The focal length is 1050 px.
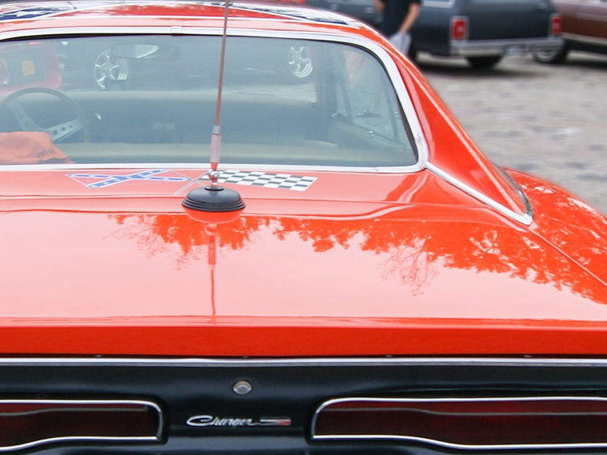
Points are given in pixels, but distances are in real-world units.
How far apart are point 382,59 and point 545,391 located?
1.52 m

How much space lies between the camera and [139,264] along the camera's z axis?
2.18m

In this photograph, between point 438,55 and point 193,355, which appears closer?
point 193,355

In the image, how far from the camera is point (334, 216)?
2.58 metres

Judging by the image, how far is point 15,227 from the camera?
237cm

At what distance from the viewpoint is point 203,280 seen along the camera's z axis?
6.94 ft

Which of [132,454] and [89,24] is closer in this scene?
[132,454]

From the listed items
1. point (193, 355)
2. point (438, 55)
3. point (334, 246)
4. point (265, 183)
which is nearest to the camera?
point (193, 355)

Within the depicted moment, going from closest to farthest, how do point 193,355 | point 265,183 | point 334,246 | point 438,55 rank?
1. point 193,355
2. point 334,246
3. point 265,183
4. point 438,55

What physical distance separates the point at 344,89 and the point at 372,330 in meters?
1.50

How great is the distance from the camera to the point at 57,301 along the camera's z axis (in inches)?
78.9

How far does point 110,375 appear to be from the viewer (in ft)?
6.48

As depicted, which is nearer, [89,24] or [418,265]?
[418,265]

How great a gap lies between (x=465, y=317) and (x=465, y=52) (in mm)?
13455

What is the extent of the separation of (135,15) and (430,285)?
1642 mm

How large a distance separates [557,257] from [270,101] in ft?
3.53

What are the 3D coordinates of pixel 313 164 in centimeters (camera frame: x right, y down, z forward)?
(3, -18, 301)

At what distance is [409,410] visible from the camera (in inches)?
83.6

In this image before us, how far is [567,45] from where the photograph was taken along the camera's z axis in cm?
1715

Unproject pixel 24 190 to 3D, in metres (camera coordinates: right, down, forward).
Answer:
(-0.72, -0.10, 2.64)

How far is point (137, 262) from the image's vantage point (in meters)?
2.18

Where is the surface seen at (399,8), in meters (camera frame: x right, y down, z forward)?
(1.10, -2.53, 12.42)

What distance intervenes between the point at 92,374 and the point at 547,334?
89 centimetres
